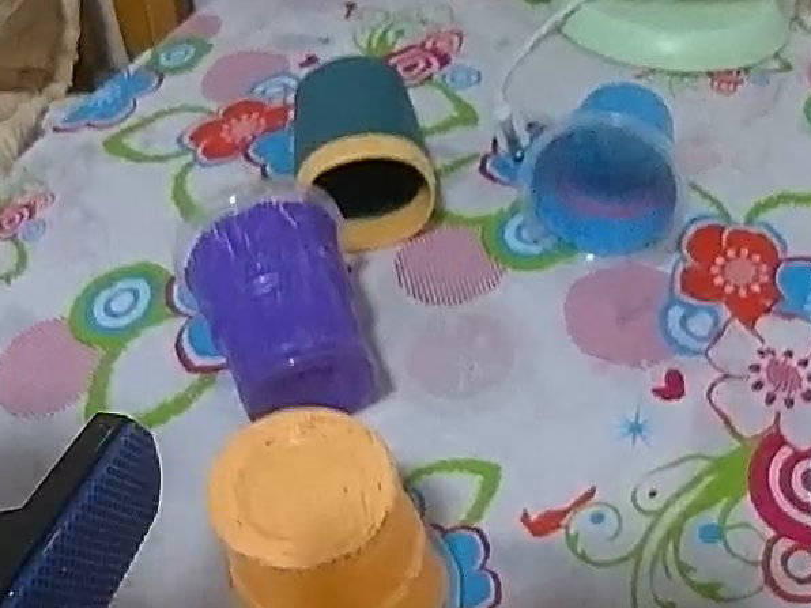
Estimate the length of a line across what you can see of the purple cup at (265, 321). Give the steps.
Real span ≈ 6.2 cm
Edge pixels: (210, 343), (358, 286)
Apparent span = √((358 − 210)² + (343 − 286)²) = 159 px
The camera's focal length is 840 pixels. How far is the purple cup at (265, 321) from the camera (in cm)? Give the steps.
Distance from the camera = focal length × real span / apparent span = 840 × 6.2 / 159 = 32.8 cm
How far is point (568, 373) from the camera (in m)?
0.346
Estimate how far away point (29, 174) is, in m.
0.467
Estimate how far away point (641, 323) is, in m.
0.366
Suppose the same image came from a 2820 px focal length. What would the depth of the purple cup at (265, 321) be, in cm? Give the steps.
Distance from the camera = focal length × real span / apparent span = 2820 × 6.2 / 159 = 110.0 cm
